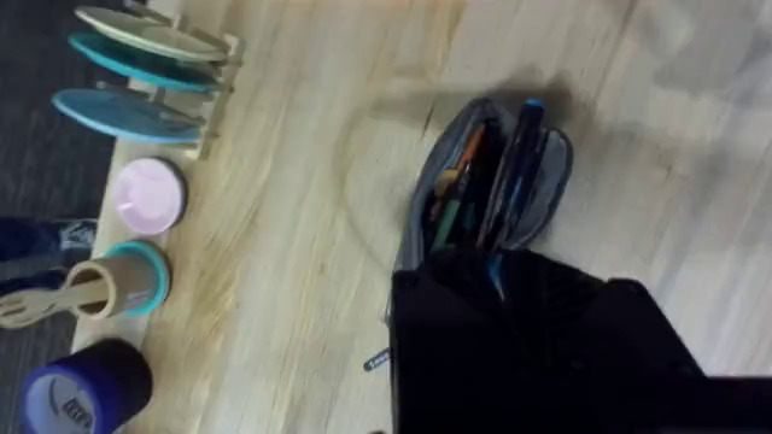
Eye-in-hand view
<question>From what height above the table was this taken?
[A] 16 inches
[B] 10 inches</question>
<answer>A</answer>
